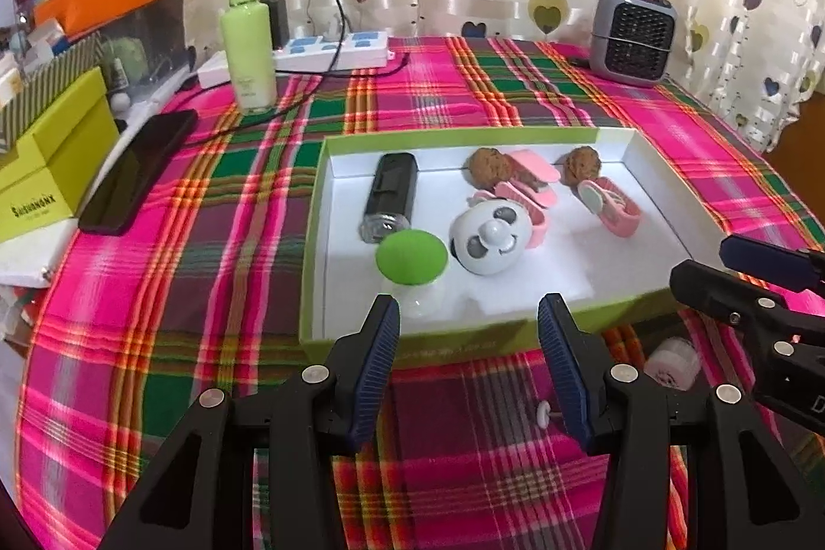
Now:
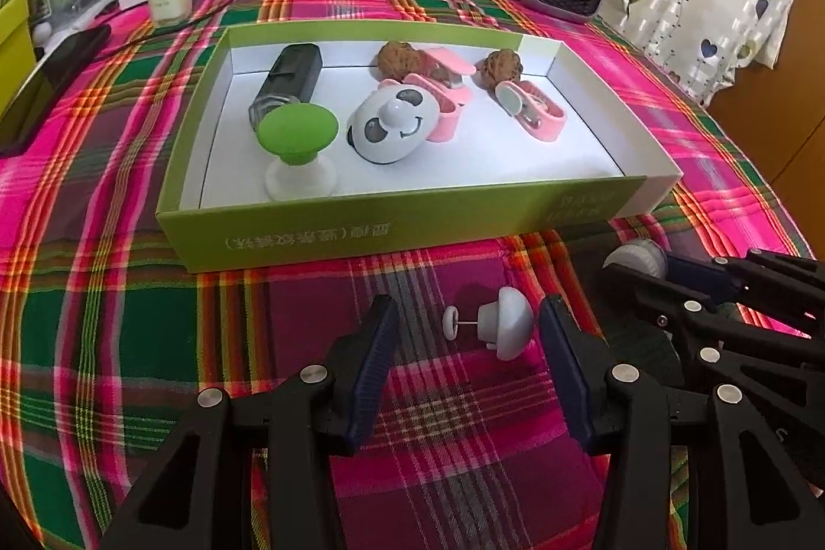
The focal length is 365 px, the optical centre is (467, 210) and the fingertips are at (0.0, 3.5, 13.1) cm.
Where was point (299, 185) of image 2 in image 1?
[411, 300]
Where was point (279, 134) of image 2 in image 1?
[398, 267]
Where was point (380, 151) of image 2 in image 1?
[482, 265]
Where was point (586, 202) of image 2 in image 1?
[659, 304]
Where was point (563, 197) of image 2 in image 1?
[639, 304]
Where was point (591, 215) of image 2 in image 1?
[663, 310]
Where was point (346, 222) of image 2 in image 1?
[461, 342]
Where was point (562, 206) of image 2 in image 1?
[638, 310]
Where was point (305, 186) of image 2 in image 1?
[417, 301]
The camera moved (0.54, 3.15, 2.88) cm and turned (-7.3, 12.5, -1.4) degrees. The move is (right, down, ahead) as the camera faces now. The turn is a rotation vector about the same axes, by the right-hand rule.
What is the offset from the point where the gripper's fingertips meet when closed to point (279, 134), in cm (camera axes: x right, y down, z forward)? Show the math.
Match in image 1: (398, 267)
Lens distortion: too large to triangulate
Estimated depth ≈ 12.3 cm
Right of the camera ≈ -7.1 cm
Down from the camera ≈ -2.9 cm
From the fingertips = (right, down, depth) - fingertips = (-7.1, -2.9, 12.3) - (0.0, 3.5, 13.1) = (-7.1, -6.4, -0.8) cm
Between the fingers? no
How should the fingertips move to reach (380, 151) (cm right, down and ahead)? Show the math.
Match in image 1: (482, 265)
Lens distortion: small
With the camera's turn undone = (482, 265) rotated by (7.3, -12.5, 1.4) degrees = (401, 218)
Disparity in y = 218 - 151 = 67 px
Pixels from centre = 218 - 210 = 8 px
Depth = (focal length · move down - pixels from centre · move ahead) / disparity = (365 · 3.15 - 8 · 2.88) / 67 = (1149.75 - 23.04) / 67 = 1126.71 / 67 = 16.8 cm
Right of the camera ≈ -4.2 cm
Down from the camera ≈ -2.8 cm
From the fingertips = (right, down, depth) - fingertips = (-4.2, -2.8, 16.8) - (0.0, 3.5, 13.1) = (-4.2, -6.3, 3.7) cm
Between the fingers? no
